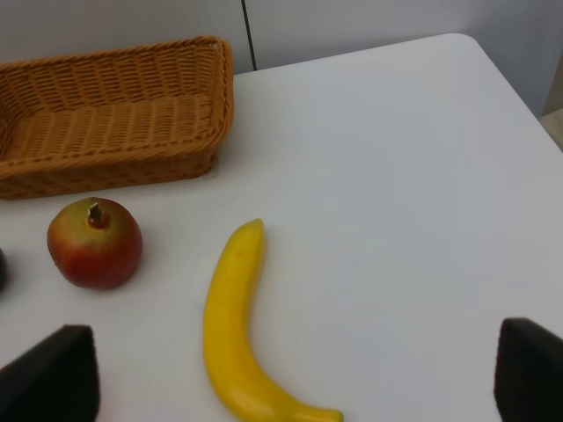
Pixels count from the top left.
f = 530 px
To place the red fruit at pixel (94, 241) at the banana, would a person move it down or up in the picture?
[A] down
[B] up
[A] down
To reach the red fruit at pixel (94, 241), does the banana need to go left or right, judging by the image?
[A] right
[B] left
[B] left
